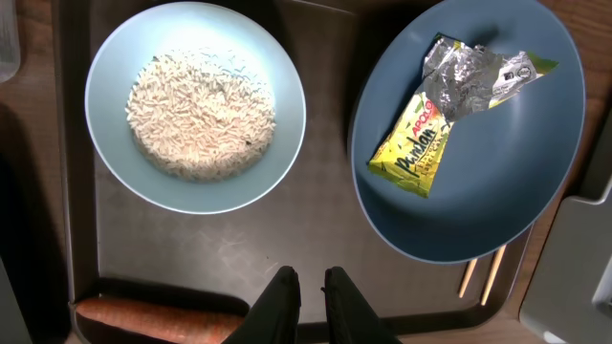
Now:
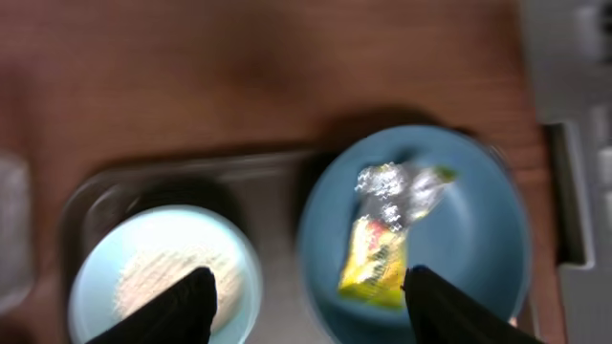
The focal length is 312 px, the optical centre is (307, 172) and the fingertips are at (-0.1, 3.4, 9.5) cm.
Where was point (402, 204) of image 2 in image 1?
[461, 92]
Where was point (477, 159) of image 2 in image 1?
[573, 56]
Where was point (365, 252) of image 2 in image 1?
[408, 133]
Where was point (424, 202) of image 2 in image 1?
[497, 91]
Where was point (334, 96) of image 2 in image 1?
out of view
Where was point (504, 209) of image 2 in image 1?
[566, 125]
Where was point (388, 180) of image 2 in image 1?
[458, 60]
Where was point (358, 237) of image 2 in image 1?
[407, 114]
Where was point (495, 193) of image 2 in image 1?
[566, 105]
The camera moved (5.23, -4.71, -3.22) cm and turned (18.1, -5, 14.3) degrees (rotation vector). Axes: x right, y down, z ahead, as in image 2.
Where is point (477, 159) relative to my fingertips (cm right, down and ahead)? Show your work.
In image 1: (573, 56)
Lens distortion: small
Without the rotation = (573, 56) rotated by (-18.1, 5, -14.3) degrees = (569, 92)
Disparity in x = 569 − 477 = 92 px
Pixels from centre = 569 − 307 = 262 px
Depth = (focal length × move right − pixels from centre × move ahead) ÷ disparity = (312 × 5.23 − 262 × (-3.22)) ÷ 92 = (1631.76 − (-843.64)) ÷ 92 = 2475.4 ÷ 92 = 26.9 cm
Right of the camera = (x − centre x) × depth ÷ focal length = (477 − 307) × 26.9 ÷ 312 = 14.7 cm
Down from the camera = (y − centre y) × depth ÷ focal length = (159 − 172) × 26.9 ÷ 312 = -1.1 cm
From the fingertips = (right, down, depth) − fingertips = (14.7, -1.1, 26.9) − (-0.1, 3.4, 9.5) = (14.8, -4.5, 17.4) cm
Is that point where the fingertips would close? no
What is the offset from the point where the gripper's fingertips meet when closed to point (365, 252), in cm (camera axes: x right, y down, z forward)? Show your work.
In image 1: (408, 133)
Lens distortion: small
Without the rotation = (408, 133) rotated by (-18.1, 5, -14.3) degrees = (438, 204)
Disparity in x = 438 − 365 = 73 px
Pixels from centre = 438 − 307 = 131 px
Depth = (focal length × move right − pixels from centre × move ahead) ÷ disparity = (312 × 5.23 − 131 × (-3.22)) ÷ 73 = (1631.76 − (-421.82)) ÷ 73 = 2053.58 ÷ 73 = 28.1 cm
Right of the camera = (x − centre x) × depth ÷ focal length = (365 − 307) × 28.1 ÷ 312 = 5.2 cm
Down from the camera = (y − centre y) × depth ÷ focal length = (252 − 172) × 28.1 ÷ 312 = 7.2 cm
From the fingertips = (right, down, depth) − fingertips = (5.2, 7.2, 28.1) − (-0.1, 3.4, 9.5) = (5.3, 3.8, 18.6) cm
Is that point where the fingertips would close? no
